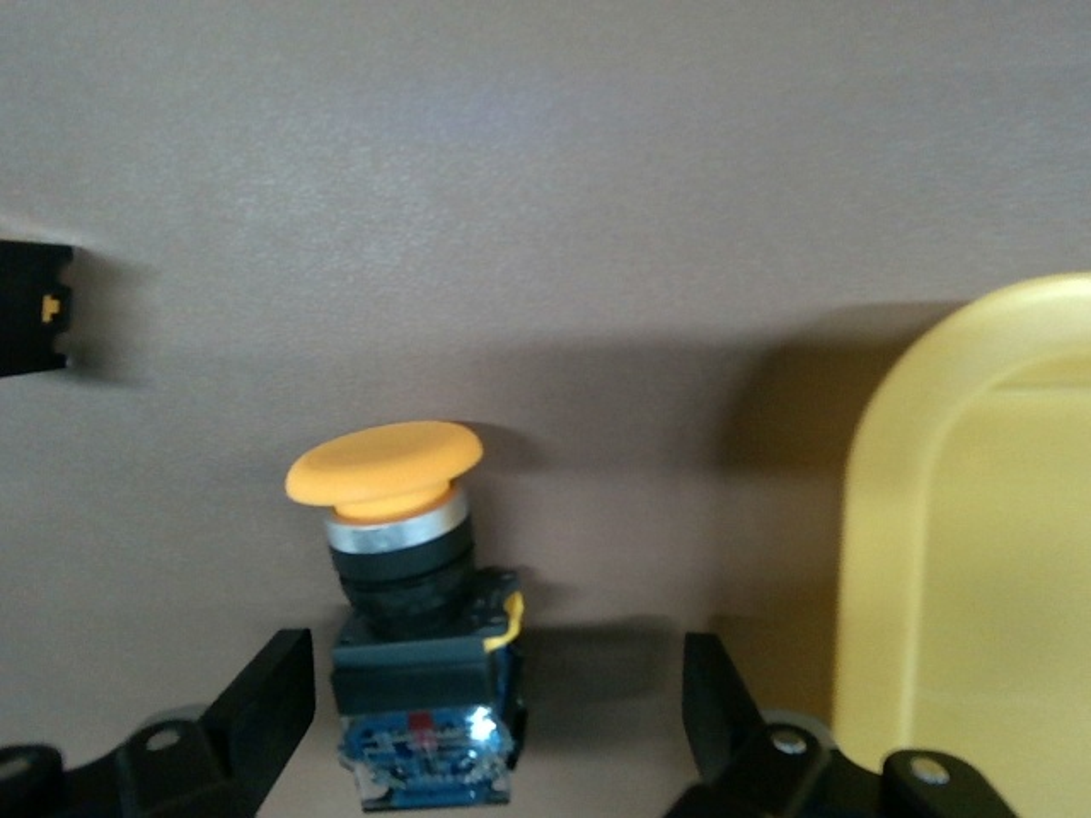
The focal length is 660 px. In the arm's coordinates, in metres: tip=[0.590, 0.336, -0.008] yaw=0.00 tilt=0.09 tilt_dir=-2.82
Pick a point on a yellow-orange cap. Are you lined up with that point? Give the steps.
Yellow-orange cap: pixel (380, 476)
Where the gripper would land: (506, 651)
Error right in the image ≈ -0.017 m
Error up in the image ≈ 0.054 m
Image right, in the arm's axes = (cos(yaw), sin(yaw)) = (cos(0.00), sin(0.00)) = (1.000, 0.000)
Image up, in the arm's axes = (-sin(yaw), cos(yaw)) = (0.000, 1.000)
Move = error right × image right + error up × image up = -0.017 × (1.000, 0.000) + 0.054 × (0.000, 1.000) = (-0.017, 0.054) m
New position = tip + move = (0.590, 0.336) + (-0.017, 0.054) = (0.573, 0.390) m
Distance to move = √((-0.017)² + 0.054²) = 0.057 m
Lined up (within 0.02 m)? 0.057 ≥ 0.02, so no
